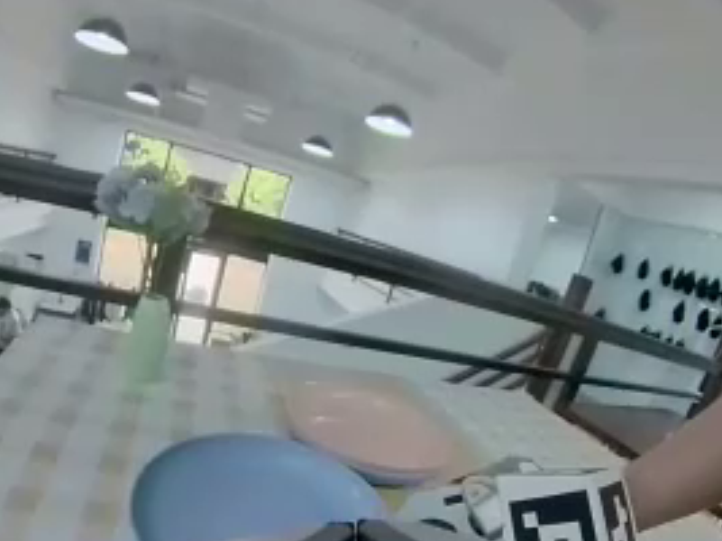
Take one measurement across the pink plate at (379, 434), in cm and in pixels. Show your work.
Actual size: about 26.1 cm
Opposite edges: (295, 385), (443, 470)
Apparent size = sqrt((443 - 295)^2 + (470 - 385)^2) = 171 px
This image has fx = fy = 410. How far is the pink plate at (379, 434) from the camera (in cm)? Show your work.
Distance from the camera = focal length * actual size / apparent size = 410 * 26.1 / 171 = 62.6 cm
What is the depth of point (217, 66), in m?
4.842
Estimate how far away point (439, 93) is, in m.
4.777
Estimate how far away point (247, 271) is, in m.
4.854
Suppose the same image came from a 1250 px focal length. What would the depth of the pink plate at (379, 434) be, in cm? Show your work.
Distance from the camera = focal length * actual size / apparent size = 1250 * 26.1 / 171 = 190.8 cm
